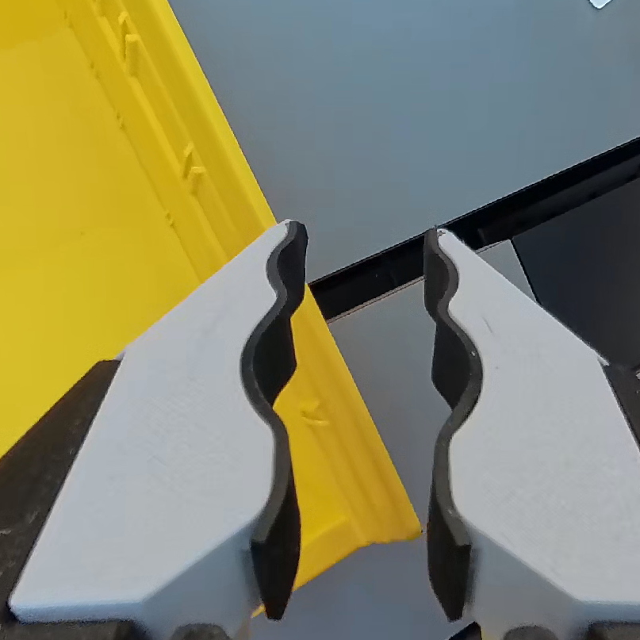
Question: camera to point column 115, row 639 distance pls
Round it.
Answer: Around 6 cm.

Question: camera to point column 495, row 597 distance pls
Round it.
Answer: Around 7 cm.

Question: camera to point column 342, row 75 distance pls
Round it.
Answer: Around 31 cm.

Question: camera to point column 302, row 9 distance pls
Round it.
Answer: Around 30 cm.

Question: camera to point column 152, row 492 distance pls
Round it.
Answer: Around 8 cm.

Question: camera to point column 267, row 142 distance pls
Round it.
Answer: Around 30 cm.

